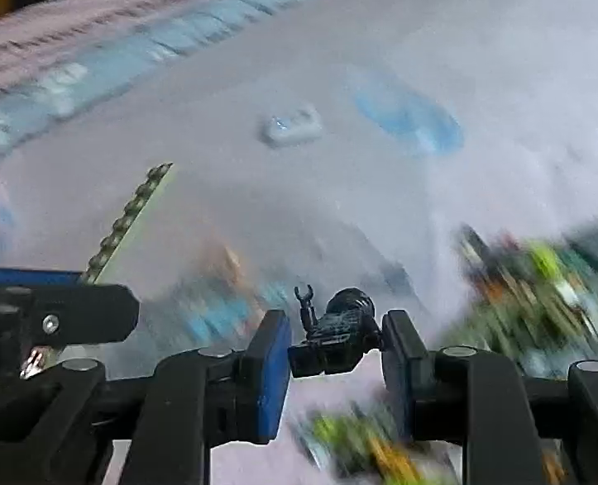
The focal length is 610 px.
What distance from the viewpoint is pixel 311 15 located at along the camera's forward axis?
48.56 inches

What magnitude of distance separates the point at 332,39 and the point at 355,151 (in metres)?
0.474

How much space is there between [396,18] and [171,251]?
752mm

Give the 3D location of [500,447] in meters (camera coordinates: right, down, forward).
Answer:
(0.024, 0.025, 0.069)

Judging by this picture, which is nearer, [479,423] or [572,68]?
[479,423]

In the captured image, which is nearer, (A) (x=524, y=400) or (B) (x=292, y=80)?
(A) (x=524, y=400)

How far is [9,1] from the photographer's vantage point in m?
2.309

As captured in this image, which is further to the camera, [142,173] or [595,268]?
[142,173]

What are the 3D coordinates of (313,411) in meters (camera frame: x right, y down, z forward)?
(0.007, 0.097, 0.348)

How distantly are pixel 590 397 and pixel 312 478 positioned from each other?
256 millimetres

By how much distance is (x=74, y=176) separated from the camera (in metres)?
0.741

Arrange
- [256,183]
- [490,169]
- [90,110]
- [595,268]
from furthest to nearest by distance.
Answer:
[90,110]
[256,183]
[490,169]
[595,268]

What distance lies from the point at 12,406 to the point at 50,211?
642 millimetres

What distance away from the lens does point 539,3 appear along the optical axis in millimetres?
1019

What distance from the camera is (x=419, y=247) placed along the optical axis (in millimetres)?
467

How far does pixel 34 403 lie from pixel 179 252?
45.0cm

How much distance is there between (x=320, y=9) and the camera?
1.260 m

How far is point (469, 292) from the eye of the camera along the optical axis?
410 millimetres

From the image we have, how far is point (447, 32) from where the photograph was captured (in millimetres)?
951

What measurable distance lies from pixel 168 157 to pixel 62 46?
45.5 centimetres

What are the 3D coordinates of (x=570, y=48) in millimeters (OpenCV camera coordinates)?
(385, -271, 787)

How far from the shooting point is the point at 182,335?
412 millimetres

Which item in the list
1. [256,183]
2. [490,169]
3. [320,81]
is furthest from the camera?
[320,81]
